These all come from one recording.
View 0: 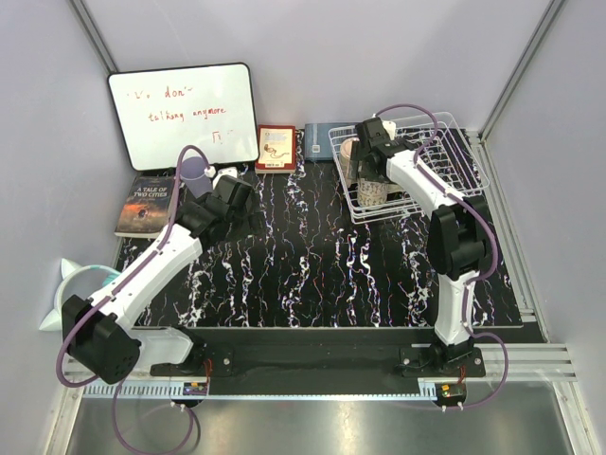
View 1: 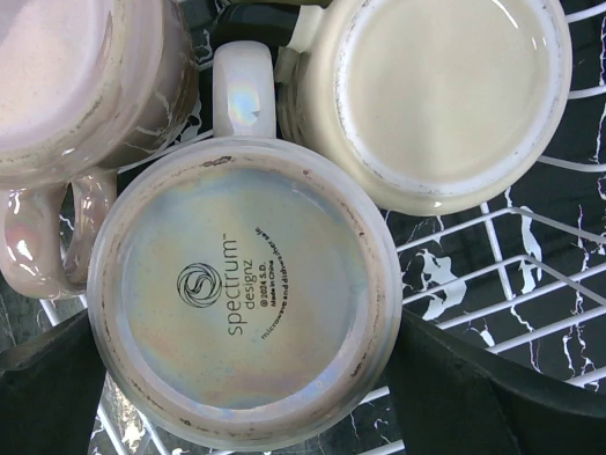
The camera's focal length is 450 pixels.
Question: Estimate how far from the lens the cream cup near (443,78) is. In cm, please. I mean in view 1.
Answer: 13.5 cm

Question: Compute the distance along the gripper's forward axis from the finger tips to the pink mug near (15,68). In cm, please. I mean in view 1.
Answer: 1.9 cm

